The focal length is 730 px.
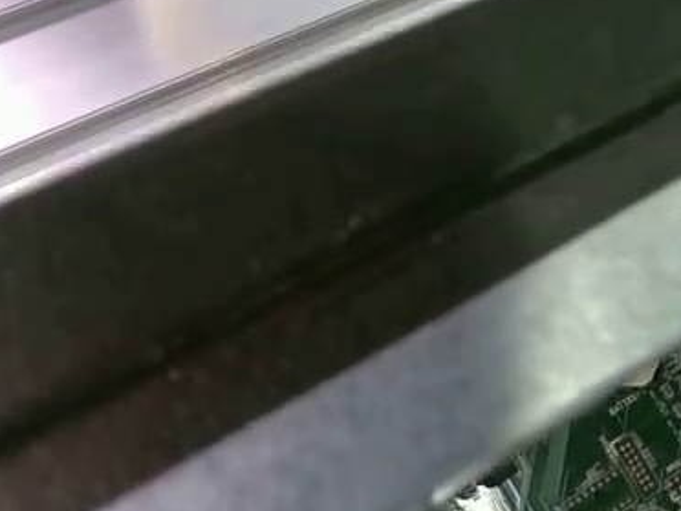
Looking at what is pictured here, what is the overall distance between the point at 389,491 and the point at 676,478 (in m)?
0.199

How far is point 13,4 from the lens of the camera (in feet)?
0.675

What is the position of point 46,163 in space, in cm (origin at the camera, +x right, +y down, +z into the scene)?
(-8.1, -2.5, 19.6)

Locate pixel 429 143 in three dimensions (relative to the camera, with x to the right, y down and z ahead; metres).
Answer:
(0.004, -0.005, 0.030)

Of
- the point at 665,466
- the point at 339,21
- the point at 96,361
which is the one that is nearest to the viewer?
the point at 96,361

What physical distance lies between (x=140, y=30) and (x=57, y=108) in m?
0.035

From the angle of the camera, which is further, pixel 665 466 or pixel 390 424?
pixel 665 466

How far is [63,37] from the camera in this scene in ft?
0.681

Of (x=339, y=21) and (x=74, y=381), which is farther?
(x=339, y=21)

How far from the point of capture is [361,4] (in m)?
0.236

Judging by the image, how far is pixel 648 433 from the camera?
0.659 ft

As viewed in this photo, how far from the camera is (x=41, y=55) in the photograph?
0.670ft

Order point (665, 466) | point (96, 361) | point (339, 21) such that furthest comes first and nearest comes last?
point (339, 21) → point (665, 466) → point (96, 361)

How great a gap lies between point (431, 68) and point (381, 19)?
0.710ft

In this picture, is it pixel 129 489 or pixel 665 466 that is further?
pixel 665 466

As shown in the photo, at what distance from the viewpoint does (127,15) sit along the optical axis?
0.215m

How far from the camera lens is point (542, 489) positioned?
0.618 feet

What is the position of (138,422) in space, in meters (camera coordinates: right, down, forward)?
(-0.007, 0.006, 0.026)

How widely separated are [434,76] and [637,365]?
0.016m

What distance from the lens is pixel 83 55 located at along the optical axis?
20.8 centimetres

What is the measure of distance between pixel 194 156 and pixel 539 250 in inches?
0.63

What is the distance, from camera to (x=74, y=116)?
0.662 feet
